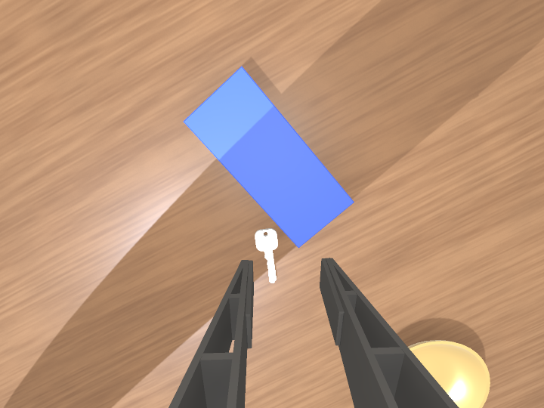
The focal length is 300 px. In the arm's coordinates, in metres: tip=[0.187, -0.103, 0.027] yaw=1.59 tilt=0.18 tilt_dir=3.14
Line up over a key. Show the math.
Key: pixel (268, 248)
Going straight down, the gripper lands at: (276, 216)
Offset right in the image ≈ -0.006 m
Offset up in the image ≈ -0.033 m
Image right, in the arm's axes = (cos(yaw), sin(yaw)) = (cos(1.59), sin(1.59)) = (-0.019, 1.000)
Image up, in the arm's axes = (-sin(yaw), cos(yaw)) = (-1.000, -0.019)
Move = offset right * image right + offset up * image up = -0.006 * (-0.019, 1.000) + (-0.033) * (-1.000, -0.019) = (0.033, -0.005) m
New position = tip + move = (0.187, -0.103) + (0.033, -0.005) = (0.220, -0.108) m
Distance to move = sqrt(0.033^2 + (-0.005)^2) = 0.033 m
Lined up before the move (within 0.02 m)? 0.033 >= 0.02, so no
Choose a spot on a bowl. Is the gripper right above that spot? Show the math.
Bowl: pixel (455, 371)
Going straight down, the gripper lands at: (276, 216)
Offset right in the image ≈ 0.174 m
Offset up in the image ≈ -0.163 m
Image right, in the arm's axes = (cos(yaw), sin(yaw)) = (cos(1.59), sin(1.59)) = (-0.019, 1.000)
Image up, in the arm's axes = (-sin(yaw), cos(yaw)) = (-1.000, -0.019)
Move = offset right * image right + offset up * image up = 0.174 * (-0.019, 1.000) + (-0.163) * (-1.000, -0.019) = (0.160, 0.177) m
New position = tip + move = (0.187, -0.103) + (0.160, 0.177) = (0.347, 0.074) m
Distance to move = sqrt(0.160^2 + 0.177^2) = 0.239 m
Lined up (within 0.02 m)? 0.239 >= 0.02, so no
